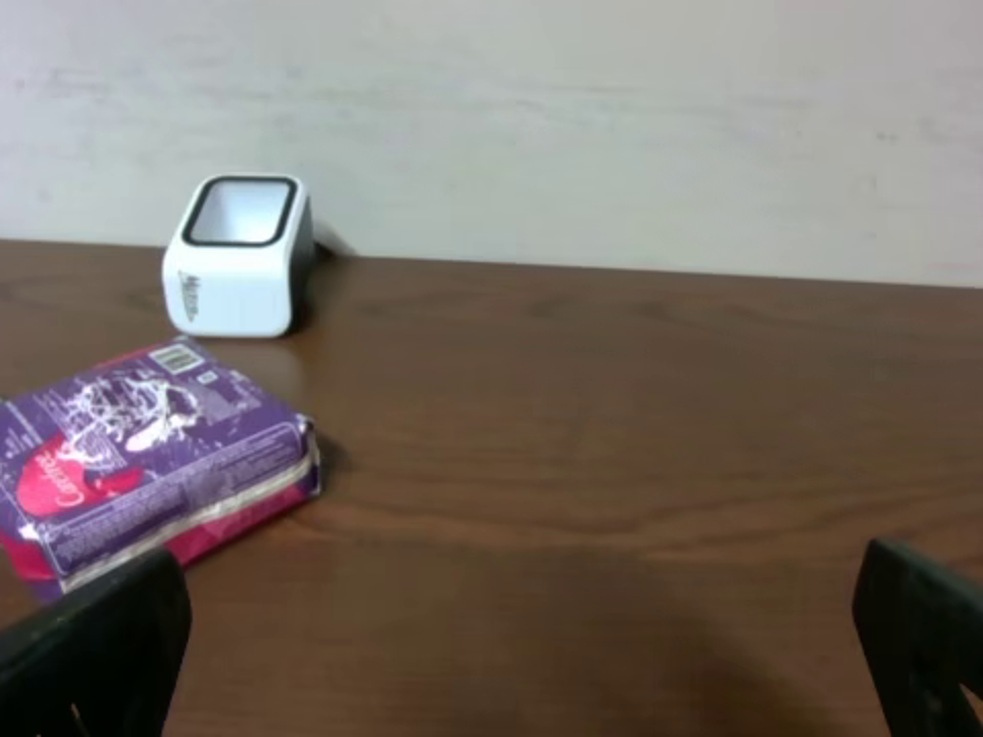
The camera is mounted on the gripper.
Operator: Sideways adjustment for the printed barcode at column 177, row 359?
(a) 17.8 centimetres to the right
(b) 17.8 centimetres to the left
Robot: (b)
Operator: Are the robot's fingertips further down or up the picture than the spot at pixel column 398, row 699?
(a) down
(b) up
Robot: (b)
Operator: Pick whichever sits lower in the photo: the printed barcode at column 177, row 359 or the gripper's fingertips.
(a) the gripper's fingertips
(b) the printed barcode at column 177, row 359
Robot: (a)
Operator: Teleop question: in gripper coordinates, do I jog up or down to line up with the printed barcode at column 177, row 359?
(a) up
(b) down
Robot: (b)
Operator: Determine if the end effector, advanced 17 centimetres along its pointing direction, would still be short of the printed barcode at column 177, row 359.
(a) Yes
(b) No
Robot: (a)
